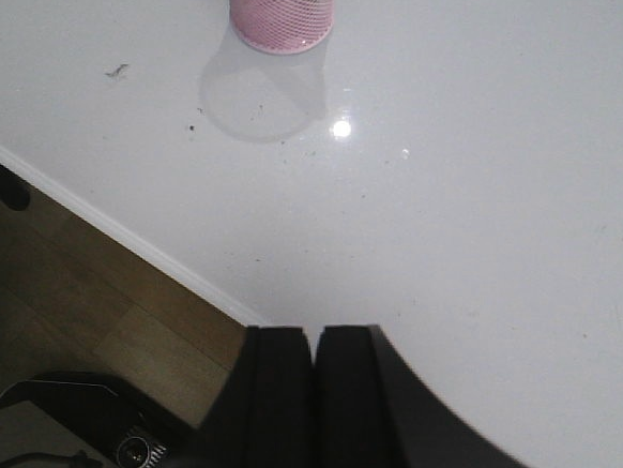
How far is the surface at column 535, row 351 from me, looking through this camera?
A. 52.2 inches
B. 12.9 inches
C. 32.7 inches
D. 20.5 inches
B.
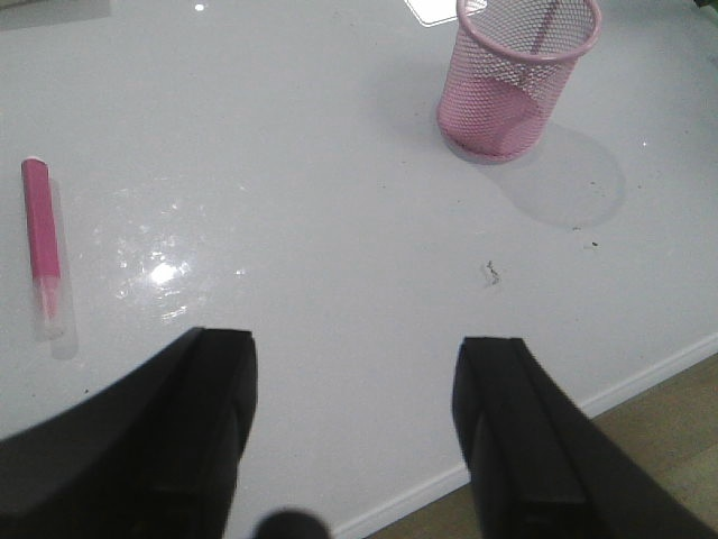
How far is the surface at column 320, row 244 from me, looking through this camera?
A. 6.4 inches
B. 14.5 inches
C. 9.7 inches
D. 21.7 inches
B.
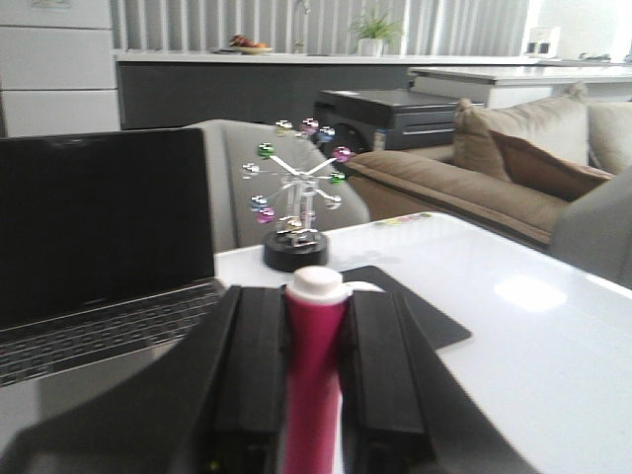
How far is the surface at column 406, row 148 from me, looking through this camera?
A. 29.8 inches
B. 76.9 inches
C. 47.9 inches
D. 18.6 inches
B.
